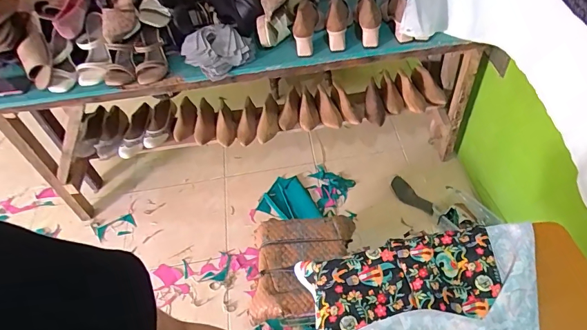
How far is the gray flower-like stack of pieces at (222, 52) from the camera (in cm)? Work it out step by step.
Endpoints: (186, 63), (236, 29)
Real size ≈ 17.8 cm
Size in pixels = √((236 - 186)² + (63 - 29)²) = 60 px
Focal length ≈ 400 px
Depth = focal length · real size / size in pixels = 400 · 17.8 / 60 = 118.7 cm
